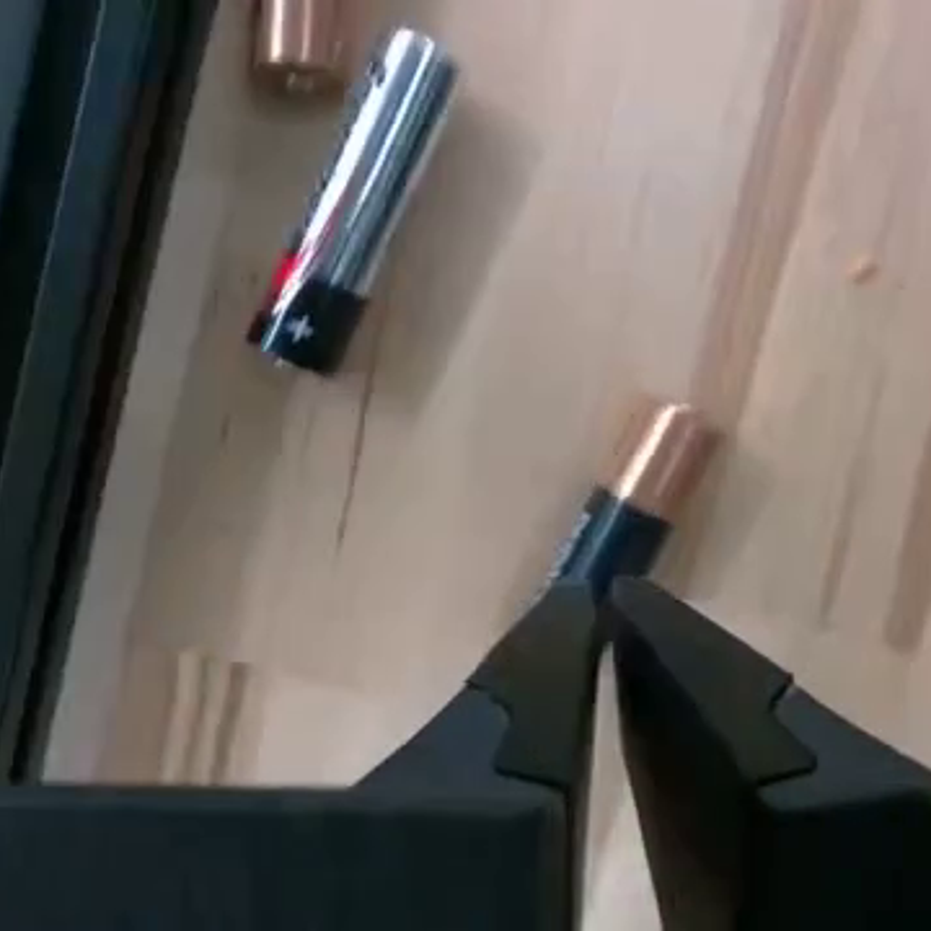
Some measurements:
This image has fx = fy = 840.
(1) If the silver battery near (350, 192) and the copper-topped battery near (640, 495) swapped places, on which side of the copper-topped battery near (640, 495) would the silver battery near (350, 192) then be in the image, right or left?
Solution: right
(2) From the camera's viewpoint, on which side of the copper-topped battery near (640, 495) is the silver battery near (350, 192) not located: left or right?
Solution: right
